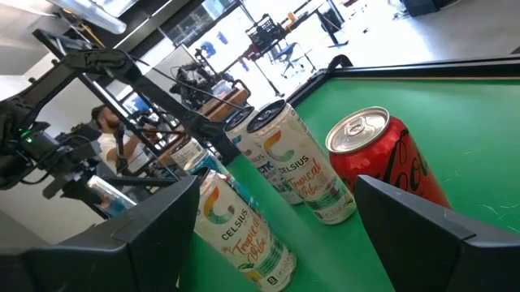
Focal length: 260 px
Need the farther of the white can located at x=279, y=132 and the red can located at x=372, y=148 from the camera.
The white can is farther.
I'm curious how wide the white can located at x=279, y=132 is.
I'd say 5.3 cm.
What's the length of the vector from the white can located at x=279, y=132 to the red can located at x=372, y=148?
Straight line: 10.6 cm.
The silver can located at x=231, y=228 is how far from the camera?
26.6 cm or so.
